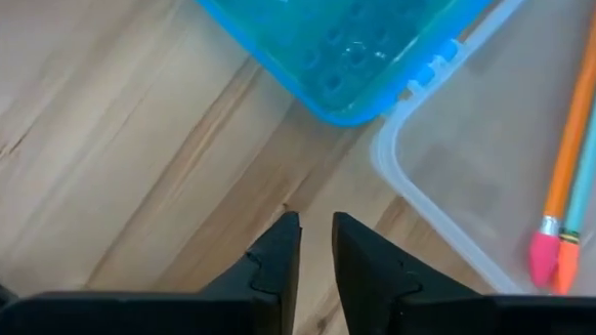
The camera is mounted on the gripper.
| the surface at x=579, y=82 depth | 17.7 cm |
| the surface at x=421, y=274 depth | 6.7 cm |
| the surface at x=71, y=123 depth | 16.6 cm |
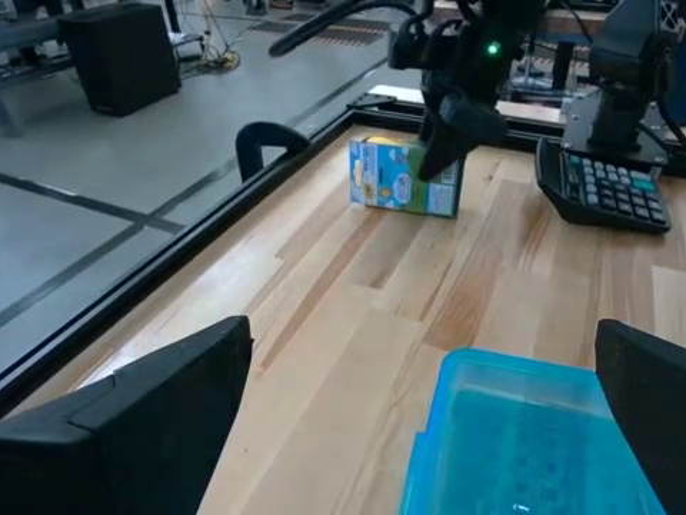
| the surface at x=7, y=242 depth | 218.6 cm |
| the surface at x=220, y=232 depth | 49.4 cm |
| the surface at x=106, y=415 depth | 6.4 cm |
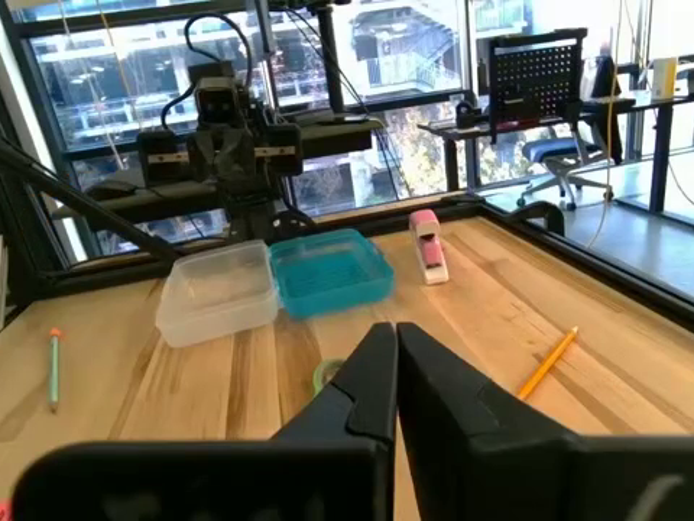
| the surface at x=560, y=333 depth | 43.5 cm |
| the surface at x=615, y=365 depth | 38.1 cm |
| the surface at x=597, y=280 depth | 52.2 cm |
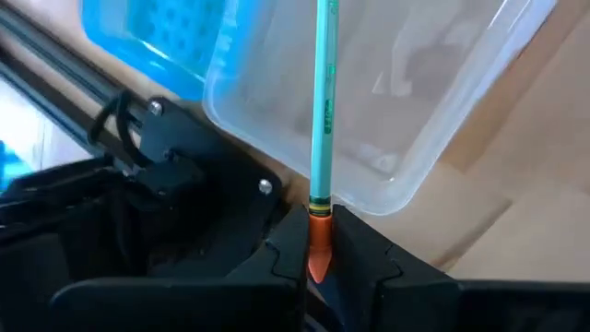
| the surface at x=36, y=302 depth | 9.9 cm |
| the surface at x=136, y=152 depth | 24.0 cm |
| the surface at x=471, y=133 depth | 17.0 cm |
